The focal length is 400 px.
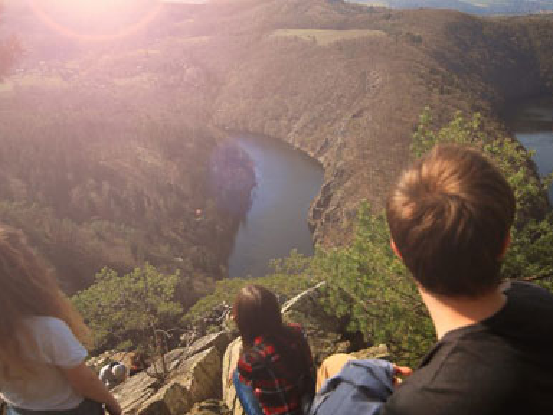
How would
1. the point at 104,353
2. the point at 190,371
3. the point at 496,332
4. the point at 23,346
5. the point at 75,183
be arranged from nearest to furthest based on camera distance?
the point at 496,332
the point at 23,346
the point at 190,371
the point at 104,353
the point at 75,183

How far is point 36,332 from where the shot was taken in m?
3.17

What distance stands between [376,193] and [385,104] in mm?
28455

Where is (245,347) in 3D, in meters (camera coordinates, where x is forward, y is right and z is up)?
(3.50, -0.25, -1.20)

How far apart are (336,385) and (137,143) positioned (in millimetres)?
51913

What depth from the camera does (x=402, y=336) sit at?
7.23 m

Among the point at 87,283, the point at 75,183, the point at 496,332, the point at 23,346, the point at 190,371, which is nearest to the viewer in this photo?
the point at 496,332

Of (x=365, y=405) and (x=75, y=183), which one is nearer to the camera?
(x=365, y=405)

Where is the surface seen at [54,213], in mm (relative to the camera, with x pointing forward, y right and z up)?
(34806, -18059, -516)

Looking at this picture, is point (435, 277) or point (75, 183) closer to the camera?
point (435, 277)

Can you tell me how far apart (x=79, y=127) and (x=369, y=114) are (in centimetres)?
4136

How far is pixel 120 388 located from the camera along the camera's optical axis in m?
8.37

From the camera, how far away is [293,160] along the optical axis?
69.9 metres

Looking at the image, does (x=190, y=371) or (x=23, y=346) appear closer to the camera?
(x=23, y=346)

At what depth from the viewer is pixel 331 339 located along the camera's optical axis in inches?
328

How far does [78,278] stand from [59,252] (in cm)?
250

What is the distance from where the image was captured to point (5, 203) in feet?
97.4

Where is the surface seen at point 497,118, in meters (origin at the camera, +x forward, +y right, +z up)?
(65.80, 37.61, 15.07)

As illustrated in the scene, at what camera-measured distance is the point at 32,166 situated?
3815cm

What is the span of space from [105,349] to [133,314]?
8.68 ft

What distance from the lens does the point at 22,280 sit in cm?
311

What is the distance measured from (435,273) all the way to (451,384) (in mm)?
355

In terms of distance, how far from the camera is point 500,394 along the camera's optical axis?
1161mm
